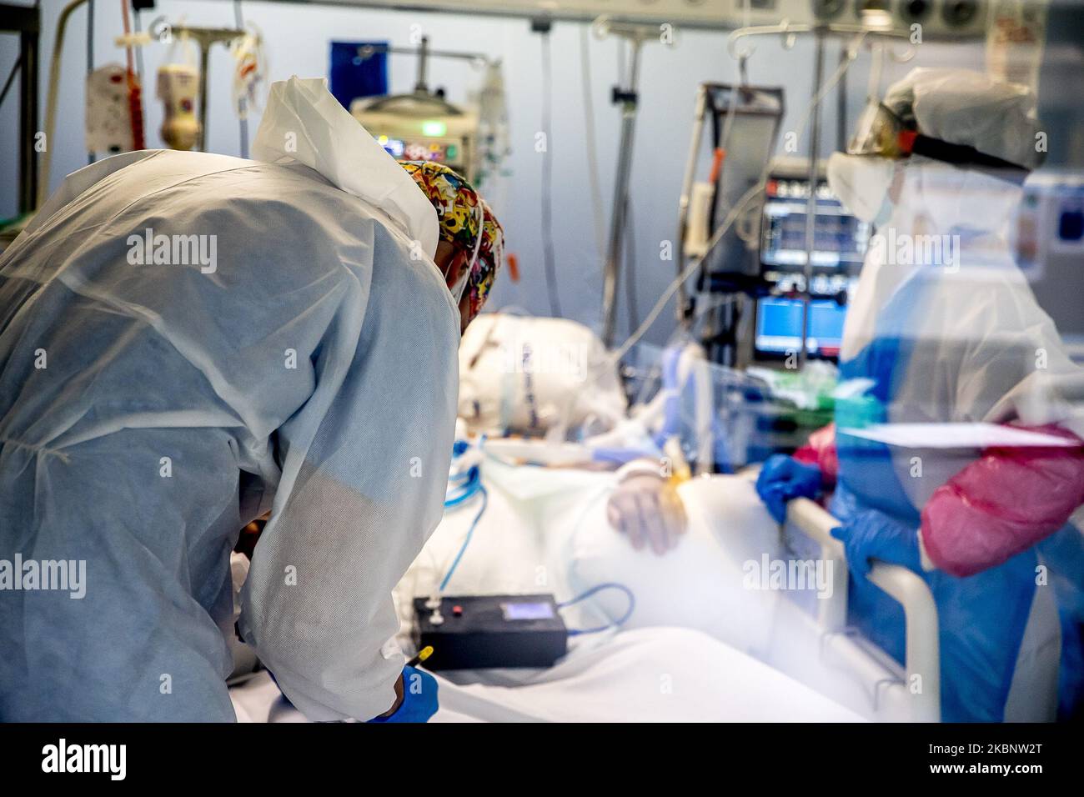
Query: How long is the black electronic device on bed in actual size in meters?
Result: 0.22 m
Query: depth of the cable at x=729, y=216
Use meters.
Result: 2.93 m
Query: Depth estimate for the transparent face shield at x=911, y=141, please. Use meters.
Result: 2.14 m
